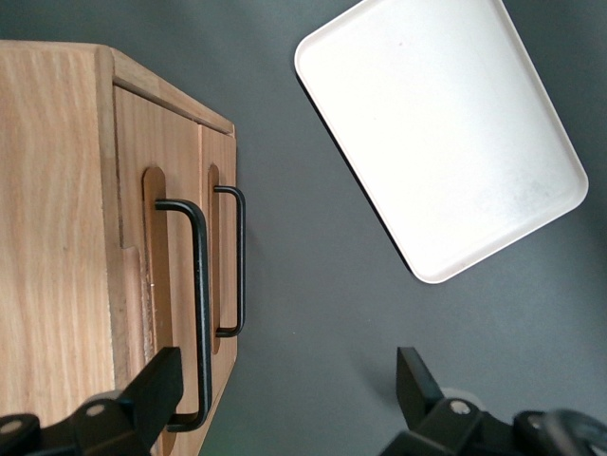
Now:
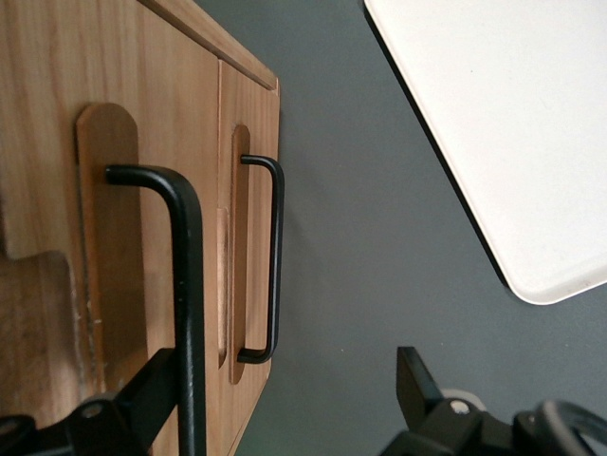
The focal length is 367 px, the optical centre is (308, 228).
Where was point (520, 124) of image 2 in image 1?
[410, 155]
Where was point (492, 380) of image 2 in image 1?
[407, 344]
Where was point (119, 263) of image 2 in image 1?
[159, 254]
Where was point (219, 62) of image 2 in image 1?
[199, 126]
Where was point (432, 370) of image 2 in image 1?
[364, 341]
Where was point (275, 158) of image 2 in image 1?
[235, 184]
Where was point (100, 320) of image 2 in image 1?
[153, 284]
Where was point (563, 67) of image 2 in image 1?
[434, 116]
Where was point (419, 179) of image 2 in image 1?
[343, 196]
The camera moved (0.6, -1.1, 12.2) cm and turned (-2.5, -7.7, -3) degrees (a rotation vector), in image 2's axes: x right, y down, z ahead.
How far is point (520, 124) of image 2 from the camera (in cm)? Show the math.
Same point in image 1: (410, 155)
Lens distortion: small
Without the rotation = (410, 155) rotated by (2.5, 7.7, 3) degrees = (471, 141)
Disparity in x = 471 - 520 = -49 px
Pixels from centre = 471 - 308 = 163 px
Depth = (focal length × move right - pixels from centre × move ahead) / disparity = (367 × 0.6 - 163 × 12.2) / (-49) = (220.2 - 1988.6) / (-49) = -1768.4 / (-49) = 36.1 cm
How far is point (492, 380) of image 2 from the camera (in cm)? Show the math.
Same point in image 1: (407, 344)
Lens distortion: small
Without the rotation = (407, 344) rotated by (2.5, 7.7, 3) degrees = (454, 338)
Disparity in y = 338 - 380 = -42 px
Pixels from centre = 338 - 228 = 110 px
Depth = (focal length × move down - pixels from centre × move ahead) / disparity = (367 × (-1.1) - 110 × 12.2) / (-42) = (-403.7 - 1342) / (-42) = -1745.7 / (-42) = 41.6 cm
